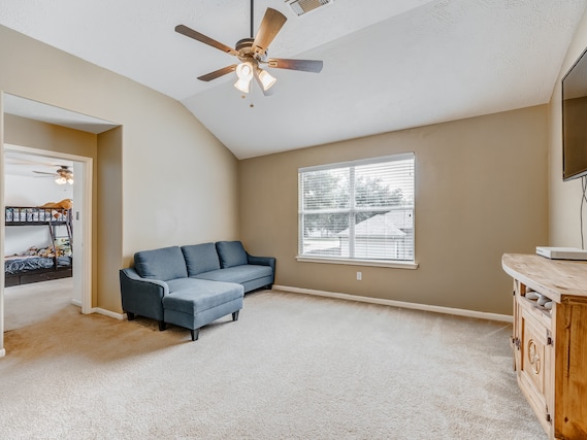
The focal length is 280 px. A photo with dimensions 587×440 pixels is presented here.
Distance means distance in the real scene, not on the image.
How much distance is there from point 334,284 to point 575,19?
3907 mm

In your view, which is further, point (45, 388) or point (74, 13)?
point (74, 13)

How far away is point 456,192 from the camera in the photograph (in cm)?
352

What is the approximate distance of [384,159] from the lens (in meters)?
4.07

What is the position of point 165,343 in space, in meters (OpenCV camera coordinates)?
(-1.30, 1.26, 2.92)

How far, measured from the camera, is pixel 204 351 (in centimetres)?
270

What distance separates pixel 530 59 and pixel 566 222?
1.60 meters

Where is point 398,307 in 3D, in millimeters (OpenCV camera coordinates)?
(1478, 1228, 3863)

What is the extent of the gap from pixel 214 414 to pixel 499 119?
413cm

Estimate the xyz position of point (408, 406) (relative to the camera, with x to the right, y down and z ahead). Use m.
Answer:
(0.76, 1.23, 1.82)

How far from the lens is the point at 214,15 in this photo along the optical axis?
2.58 meters

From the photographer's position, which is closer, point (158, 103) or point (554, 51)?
point (554, 51)

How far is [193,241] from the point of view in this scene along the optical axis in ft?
15.3

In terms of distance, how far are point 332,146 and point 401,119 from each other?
3.92 feet

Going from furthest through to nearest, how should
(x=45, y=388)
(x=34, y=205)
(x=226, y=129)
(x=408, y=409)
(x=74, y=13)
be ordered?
(x=34, y=205) > (x=226, y=129) > (x=74, y=13) > (x=45, y=388) > (x=408, y=409)

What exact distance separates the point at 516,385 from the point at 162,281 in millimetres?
3586

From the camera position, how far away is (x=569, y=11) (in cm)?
216

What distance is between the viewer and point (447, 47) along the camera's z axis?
2.67 metres

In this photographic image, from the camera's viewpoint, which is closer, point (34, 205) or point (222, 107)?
point (222, 107)

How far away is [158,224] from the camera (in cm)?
414

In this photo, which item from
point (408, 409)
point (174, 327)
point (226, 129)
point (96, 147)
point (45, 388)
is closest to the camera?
point (408, 409)

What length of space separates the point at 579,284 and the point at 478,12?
2.35 meters

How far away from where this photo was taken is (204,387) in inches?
83.4
